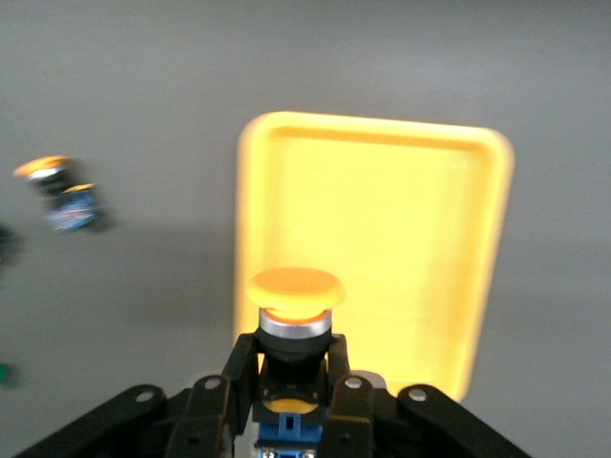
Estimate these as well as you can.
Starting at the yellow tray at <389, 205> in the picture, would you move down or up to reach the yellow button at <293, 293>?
Down.
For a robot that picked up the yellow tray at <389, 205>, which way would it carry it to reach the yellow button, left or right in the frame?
Left.
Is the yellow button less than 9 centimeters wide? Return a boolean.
True
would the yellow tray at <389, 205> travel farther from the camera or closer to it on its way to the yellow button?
Closer.
